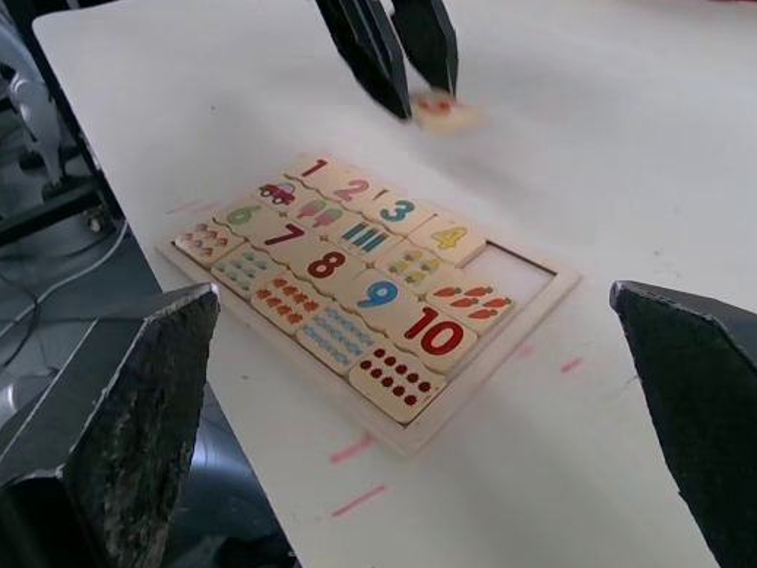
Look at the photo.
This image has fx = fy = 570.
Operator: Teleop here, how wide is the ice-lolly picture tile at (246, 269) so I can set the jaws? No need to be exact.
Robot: 3 cm
